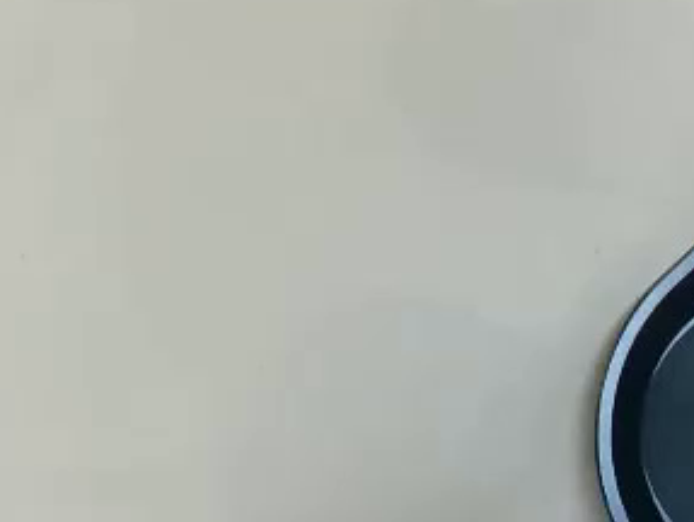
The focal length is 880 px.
The surface at <516, 129> is at a depth of 25.5 centimeters.
A straight line from the surface at <535, 124> to the surface at <516, 129> would be 0.6 centimeters long.
In camera coordinates, the surface at <535, 124> has a depth of 25.4 centimeters.
The surface at <97, 196> is at a depth of 26.9 centimeters.
The surface at <378, 305> lies at roughly 24.9 centimeters from the camera.
The z-distance from the camera to the surface at <228, 88> is 27.1 centimeters.
